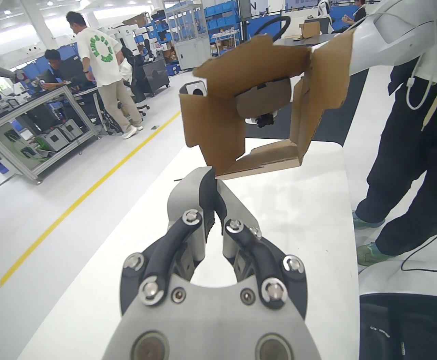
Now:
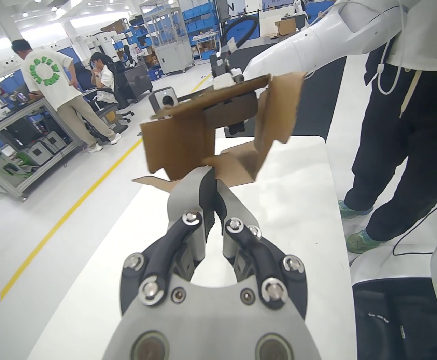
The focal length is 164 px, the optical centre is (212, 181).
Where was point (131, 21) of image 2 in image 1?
[153, 16]
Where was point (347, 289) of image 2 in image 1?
[354, 298]
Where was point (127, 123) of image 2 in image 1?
[142, 117]
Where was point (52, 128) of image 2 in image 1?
[70, 116]
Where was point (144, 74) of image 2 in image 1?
[162, 69]
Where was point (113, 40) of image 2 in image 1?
[134, 33]
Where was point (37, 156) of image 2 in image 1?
[54, 142]
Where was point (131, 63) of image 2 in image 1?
[150, 57]
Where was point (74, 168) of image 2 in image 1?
[89, 156]
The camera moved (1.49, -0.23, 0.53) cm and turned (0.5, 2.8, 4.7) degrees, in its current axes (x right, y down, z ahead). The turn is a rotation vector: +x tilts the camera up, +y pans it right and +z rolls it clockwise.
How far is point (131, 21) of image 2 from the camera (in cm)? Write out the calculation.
Match in image 1: (153, 16)
Lens distortion: too large to triangulate
Estimated depth ≈ 531.6 cm
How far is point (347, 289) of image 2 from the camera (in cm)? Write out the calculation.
Match in image 1: (354, 298)
Lens distortion: too large to triangulate
Estimated depth ≈ 26.3 cm
